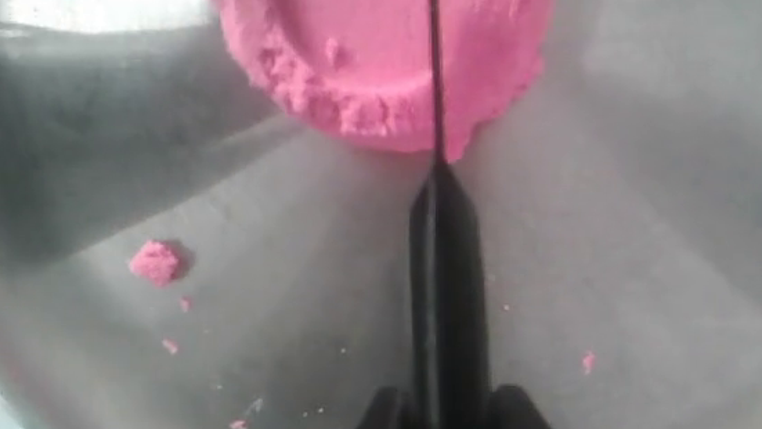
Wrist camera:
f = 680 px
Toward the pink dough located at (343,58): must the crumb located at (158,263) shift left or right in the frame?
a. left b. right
b

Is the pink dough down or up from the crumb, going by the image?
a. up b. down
a

